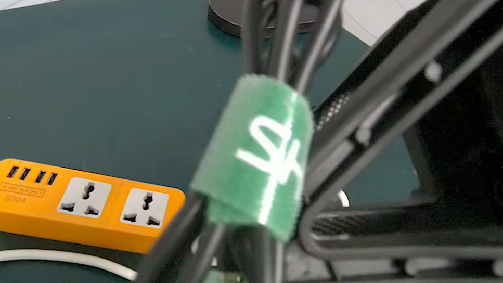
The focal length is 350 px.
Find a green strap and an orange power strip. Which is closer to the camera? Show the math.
Green strap: pixel (253, 197), depth ≈ 6.4 cm
Orange power strip: pixel (31, 200), depth ≈ 27.2 cm
Compare the depths: 6.4 < 27.2
Closer to the camera: green strap
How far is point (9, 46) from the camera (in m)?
0.418
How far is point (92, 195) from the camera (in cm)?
28.2
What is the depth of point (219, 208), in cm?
6.5
